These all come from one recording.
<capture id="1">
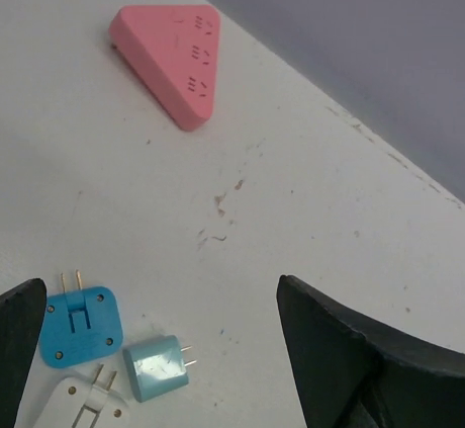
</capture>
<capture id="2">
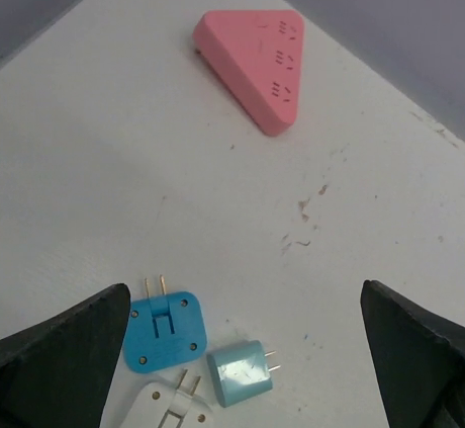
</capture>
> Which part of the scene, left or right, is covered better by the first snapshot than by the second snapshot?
right
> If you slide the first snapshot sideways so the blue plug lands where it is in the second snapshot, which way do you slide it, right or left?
right
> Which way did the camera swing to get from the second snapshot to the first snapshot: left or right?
right
